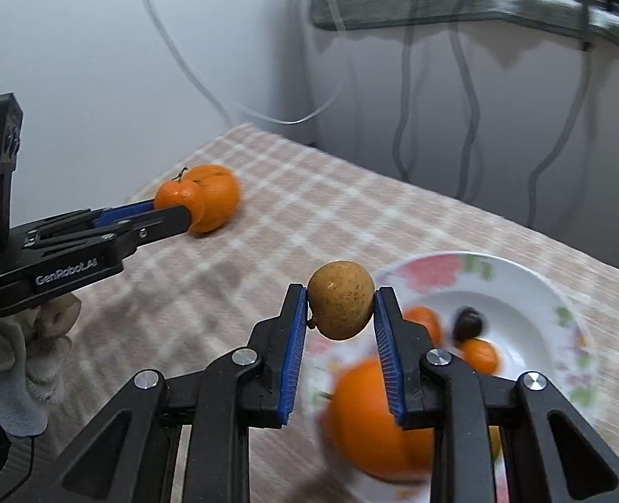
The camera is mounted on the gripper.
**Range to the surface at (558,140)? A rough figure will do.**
The surface at (558,140) sits about 12 inches away.

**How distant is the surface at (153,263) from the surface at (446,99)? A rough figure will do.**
roughly 17 inches

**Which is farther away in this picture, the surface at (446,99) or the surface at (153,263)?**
The surface at (446,99) is further away.

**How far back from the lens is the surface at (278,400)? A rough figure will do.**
The camera is 3 inches from the surface at (278,400).

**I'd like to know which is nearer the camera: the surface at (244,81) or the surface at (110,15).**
Closer: the surface at (110,15)

